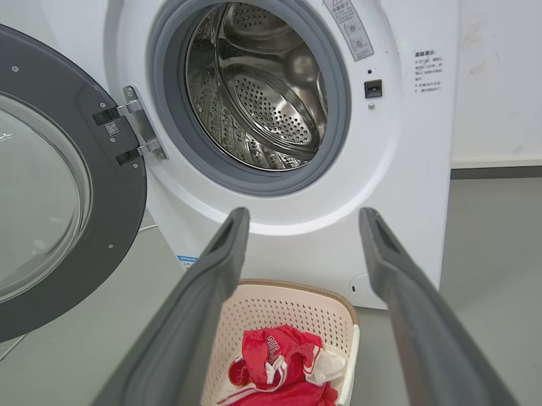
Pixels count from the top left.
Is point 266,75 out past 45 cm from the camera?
Yes
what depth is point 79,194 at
47.5 cm.
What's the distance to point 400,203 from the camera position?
Point 400,203 sits about 41.8 cm away.
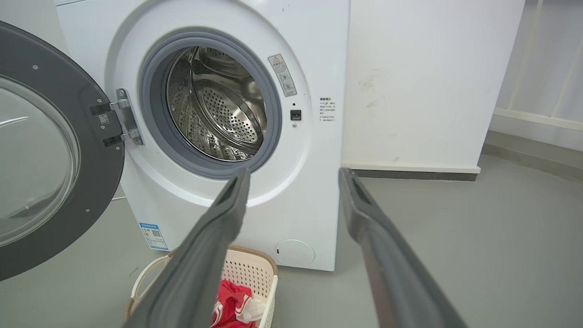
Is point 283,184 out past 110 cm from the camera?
No
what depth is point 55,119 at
41.5 cm.
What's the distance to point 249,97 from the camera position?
Point 249,97 sits about 86.4 cm away.
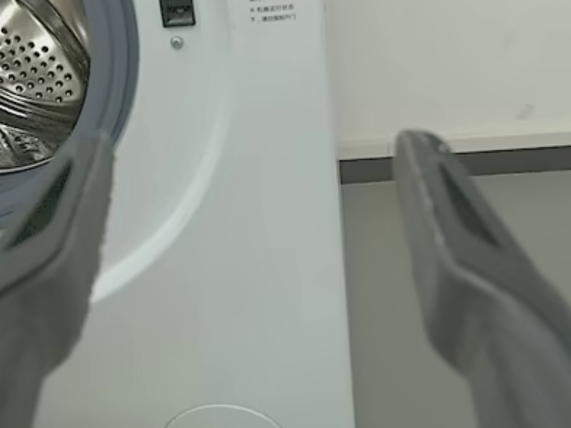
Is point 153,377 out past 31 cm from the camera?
Yes
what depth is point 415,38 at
106.2 cm.
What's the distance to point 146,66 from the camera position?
Point 146,66 sits about 49.0 cm away.
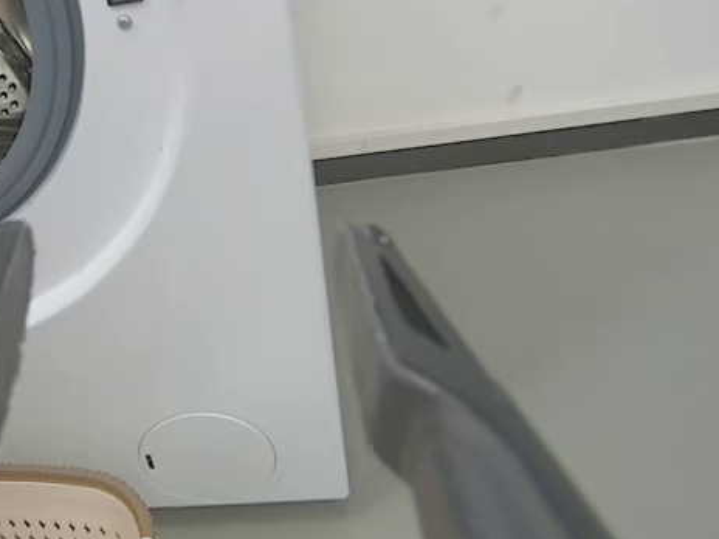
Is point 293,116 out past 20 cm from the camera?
Yes
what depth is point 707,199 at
108.1 cm.
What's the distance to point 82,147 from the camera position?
Point 82,147 sits about 48.7 cm away.
